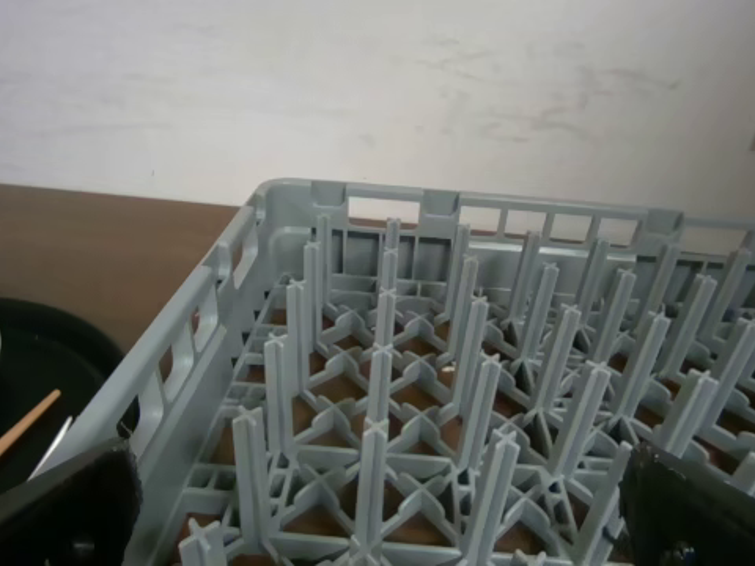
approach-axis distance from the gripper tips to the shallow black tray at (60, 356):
23.6 centimetres
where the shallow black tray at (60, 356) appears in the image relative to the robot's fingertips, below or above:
above
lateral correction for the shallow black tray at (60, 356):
left
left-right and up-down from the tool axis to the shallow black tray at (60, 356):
23.1 centimetres left and 12.9 centimetres down
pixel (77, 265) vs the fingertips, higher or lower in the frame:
higher
